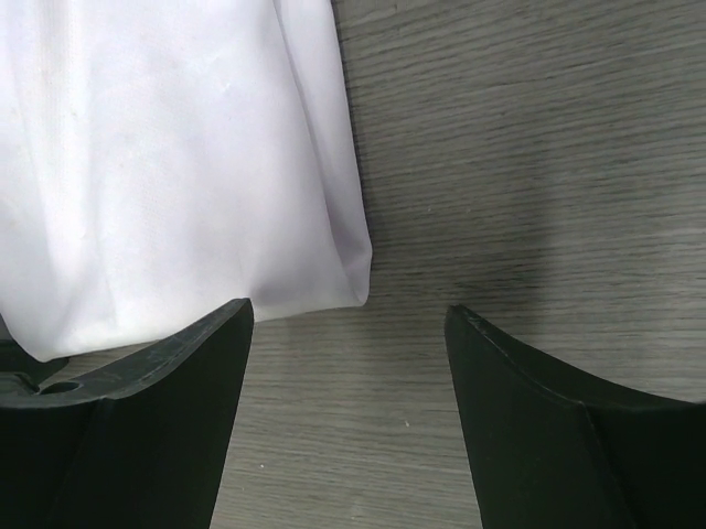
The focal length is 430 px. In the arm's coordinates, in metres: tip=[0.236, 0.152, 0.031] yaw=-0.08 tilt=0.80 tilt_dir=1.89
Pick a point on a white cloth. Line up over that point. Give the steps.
White cloth: at (180, 170)
Where the gripper would land: (352, 311)
Gap right in the image ≈ -0.067 m
Gap up in the image ≈ 0.051 m
Image right, in the arm's axes = (cos(yaw), sin(yaw)) = (cos(-0.08), sin(-0.08)) = (0.997, -0.080)
Image up, in the arm's axes = (-sin(yaw), cos(yaw)) = (0.080, 0.997)
Move = gap right × image right + gap up × image up = -0.067 × (0.997, -0.080) + 0.051 × (0.080, 0.997) = (-0.063, 0.056) m
Goal = tip + move = (0.236, 0.152) + (-0.063, 0.056) = (0.173, 0.208) m
Length of the move = √((-0.063)² + 0.056²) = 0.084 m
Lined up before moving (within 0.02 m)? 0.084 ≥ 0.02, so no
